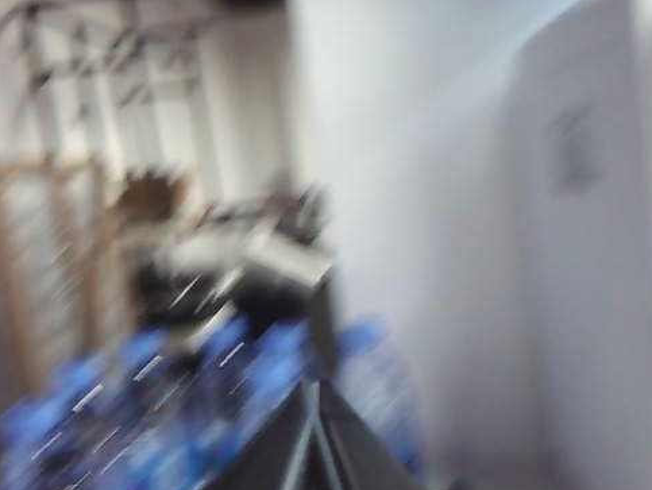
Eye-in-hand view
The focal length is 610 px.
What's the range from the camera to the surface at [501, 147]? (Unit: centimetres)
51.8
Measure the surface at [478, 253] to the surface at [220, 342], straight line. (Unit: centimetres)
24.6
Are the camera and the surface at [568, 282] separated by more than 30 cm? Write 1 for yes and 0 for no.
1
